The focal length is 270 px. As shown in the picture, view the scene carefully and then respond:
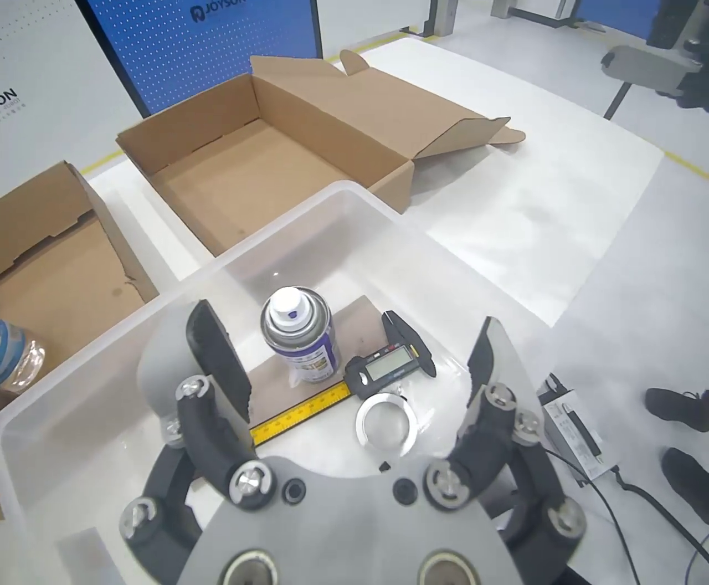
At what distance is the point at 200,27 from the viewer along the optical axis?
5.127 ft

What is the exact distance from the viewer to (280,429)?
21.6cm

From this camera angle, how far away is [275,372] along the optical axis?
0.241m

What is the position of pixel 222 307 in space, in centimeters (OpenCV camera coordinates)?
(-9.9, 0.3, 20.7)

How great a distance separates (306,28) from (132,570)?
297.8cm

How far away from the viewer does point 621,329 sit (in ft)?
3.285

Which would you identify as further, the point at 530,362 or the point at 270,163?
the point at 270,163

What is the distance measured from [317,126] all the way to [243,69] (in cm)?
231.2

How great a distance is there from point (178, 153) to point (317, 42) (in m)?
2.587

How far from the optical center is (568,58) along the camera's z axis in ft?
7.547

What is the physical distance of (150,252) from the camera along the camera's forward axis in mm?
310

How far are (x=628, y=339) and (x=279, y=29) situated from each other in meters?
2.871

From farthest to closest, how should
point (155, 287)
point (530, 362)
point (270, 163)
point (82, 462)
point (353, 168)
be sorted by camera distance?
point (270, 163) > point (353, 168) > point (155, 287) > point (82, 462) > point (530, 362)

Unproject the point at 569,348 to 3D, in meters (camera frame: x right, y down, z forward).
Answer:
(0.837, 0.170, 0.976)

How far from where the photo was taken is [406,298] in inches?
10.20

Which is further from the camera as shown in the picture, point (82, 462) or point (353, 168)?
point (353, 168)

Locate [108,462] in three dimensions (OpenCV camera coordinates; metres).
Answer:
(-0.205, 0.135, 0.210)

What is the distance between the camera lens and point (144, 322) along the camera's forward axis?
0.164 metres

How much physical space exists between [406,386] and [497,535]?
7.29 inches

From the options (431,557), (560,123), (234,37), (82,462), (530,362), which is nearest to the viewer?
(431,557)

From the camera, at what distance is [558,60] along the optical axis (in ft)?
7.443

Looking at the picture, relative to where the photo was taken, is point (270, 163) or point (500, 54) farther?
point (500, 54)

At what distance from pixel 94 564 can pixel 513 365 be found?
24.2 centimetres
